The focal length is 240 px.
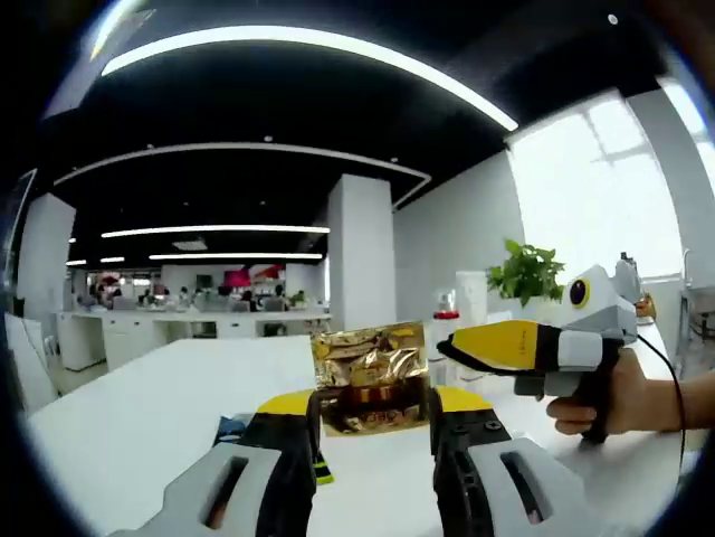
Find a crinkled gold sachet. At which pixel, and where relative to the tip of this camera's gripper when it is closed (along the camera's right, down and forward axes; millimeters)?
[370,376], offset (3, -2, -8)

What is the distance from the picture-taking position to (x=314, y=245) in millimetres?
5031

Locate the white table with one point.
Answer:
[134,392]

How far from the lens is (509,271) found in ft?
2.70

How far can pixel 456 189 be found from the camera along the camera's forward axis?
2.82 metres

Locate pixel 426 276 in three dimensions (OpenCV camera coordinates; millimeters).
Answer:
(825, -80, 3352)

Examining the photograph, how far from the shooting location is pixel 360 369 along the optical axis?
0.12 metres

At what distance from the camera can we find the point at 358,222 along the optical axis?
2869 millimetres

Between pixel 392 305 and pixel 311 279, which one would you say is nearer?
pixel 392 305

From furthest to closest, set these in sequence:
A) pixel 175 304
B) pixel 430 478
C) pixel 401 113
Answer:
pixel 175 304, pixel 401 113, pixel 430 478

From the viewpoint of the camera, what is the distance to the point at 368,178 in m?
2.99

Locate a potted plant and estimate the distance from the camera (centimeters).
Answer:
(526,274), 76.6 centimeters

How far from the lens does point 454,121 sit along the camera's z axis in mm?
2013

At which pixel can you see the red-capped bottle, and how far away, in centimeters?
(444,302), 35.9 centimeters

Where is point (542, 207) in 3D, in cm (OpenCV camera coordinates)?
(170.2, -73.5, 178.4)

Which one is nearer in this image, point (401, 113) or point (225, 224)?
point (401, 113)

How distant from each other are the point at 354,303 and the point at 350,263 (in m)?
0.47

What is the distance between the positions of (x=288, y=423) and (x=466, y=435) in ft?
0.21

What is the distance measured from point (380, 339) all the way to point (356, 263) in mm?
2711

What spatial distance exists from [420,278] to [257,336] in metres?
2.39

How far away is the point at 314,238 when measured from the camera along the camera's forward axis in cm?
499.1
